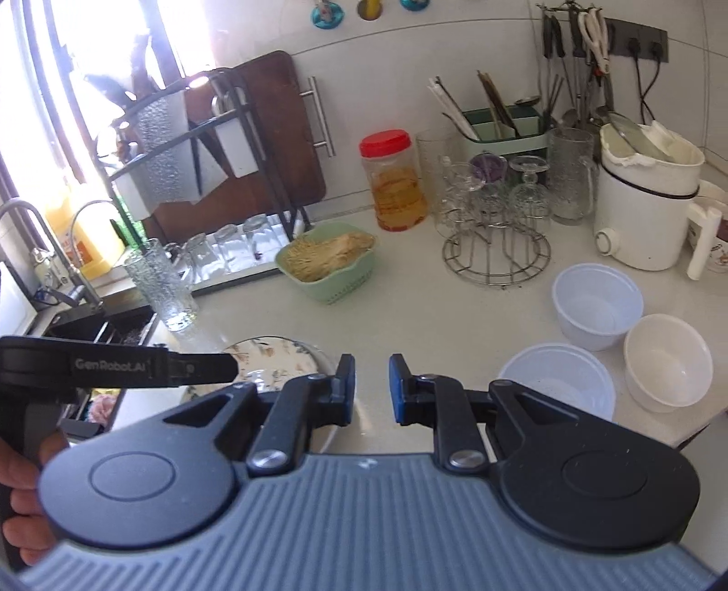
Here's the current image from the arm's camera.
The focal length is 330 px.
(1) Where in the image can you see a white cooker?
Solution: 646,200
(2) Give the pixel coordinates of a sink.
Solution: 109,328
